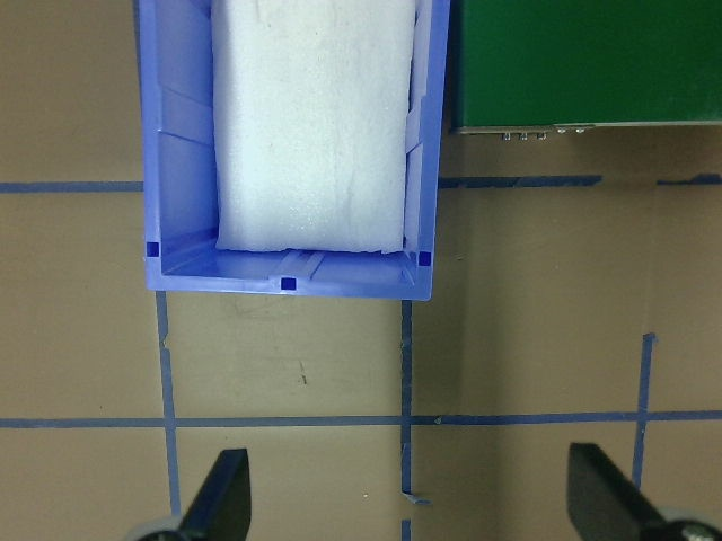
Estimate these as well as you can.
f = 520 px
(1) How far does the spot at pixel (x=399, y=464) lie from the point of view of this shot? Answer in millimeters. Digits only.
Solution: 542
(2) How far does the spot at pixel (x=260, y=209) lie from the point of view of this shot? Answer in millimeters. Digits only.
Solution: 461
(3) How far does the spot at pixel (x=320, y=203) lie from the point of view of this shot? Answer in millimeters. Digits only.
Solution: 461
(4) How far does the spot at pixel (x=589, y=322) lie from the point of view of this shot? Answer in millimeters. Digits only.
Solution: 518
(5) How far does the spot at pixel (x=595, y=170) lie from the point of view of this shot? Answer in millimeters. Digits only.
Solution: 493
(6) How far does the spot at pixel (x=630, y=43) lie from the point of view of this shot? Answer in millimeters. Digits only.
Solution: 405
